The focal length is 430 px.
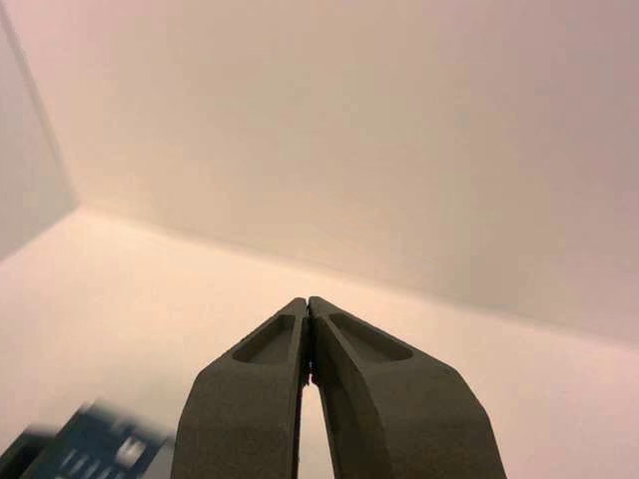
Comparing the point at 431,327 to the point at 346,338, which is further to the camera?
the point at 431,327

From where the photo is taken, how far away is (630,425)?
1.730ft

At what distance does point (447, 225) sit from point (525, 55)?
8.77 inches

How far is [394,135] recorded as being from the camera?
0.544 meters

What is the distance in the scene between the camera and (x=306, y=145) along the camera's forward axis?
0.597 meters

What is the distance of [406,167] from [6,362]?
64.0cm

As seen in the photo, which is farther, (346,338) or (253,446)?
(346,338)

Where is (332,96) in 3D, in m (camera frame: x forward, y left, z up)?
(0.544, -0.016, 0.183)

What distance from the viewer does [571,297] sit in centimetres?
58.4

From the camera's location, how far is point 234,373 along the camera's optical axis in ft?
0.272

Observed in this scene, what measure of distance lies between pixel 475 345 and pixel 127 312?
21.16 inches

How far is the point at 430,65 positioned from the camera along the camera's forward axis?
485 mm

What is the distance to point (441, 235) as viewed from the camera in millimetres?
599

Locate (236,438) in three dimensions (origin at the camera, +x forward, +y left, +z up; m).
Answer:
(0.069, 0.014, -0.033)

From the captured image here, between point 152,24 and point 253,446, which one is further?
point 152,24

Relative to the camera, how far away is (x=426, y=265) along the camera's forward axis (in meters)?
0.638

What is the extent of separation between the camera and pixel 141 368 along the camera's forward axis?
0.586m

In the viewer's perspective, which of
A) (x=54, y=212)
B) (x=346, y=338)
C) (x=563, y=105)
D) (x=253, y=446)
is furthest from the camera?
(x=54, y=212)

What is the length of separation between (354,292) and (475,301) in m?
0.182

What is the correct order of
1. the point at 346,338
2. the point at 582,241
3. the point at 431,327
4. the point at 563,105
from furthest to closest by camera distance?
the point at 431,327
the point at 582,241
the point at 563,105
the point at 346,338

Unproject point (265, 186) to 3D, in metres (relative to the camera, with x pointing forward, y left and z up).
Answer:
(0.664, 0.086, 0.084)

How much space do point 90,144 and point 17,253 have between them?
27.1cm

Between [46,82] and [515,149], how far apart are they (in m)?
0.766
